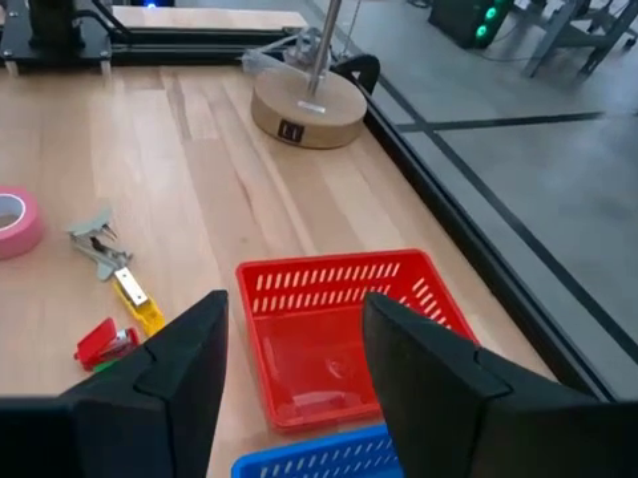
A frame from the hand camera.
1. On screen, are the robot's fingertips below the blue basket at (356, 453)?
No.
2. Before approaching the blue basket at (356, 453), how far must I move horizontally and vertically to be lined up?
The lateral and vertical move bringing the gripper in line with the blue basket at (356, 453) is 5 cm to the right and 15 cm down.
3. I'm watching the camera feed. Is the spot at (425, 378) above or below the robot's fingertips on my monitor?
In the camera image, the spot at (425, 378) is below the robot's fingertips.
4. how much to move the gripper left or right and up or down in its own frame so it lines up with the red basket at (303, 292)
To center the red basket at (303, 292) on the tool axis, the gripper moves 3 cm to the right and 10 cm down.
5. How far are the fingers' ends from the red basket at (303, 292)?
The gap between the jaw tips and the red basket at (303, 292) is about 23 cm.
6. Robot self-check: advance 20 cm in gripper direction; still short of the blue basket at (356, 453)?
no
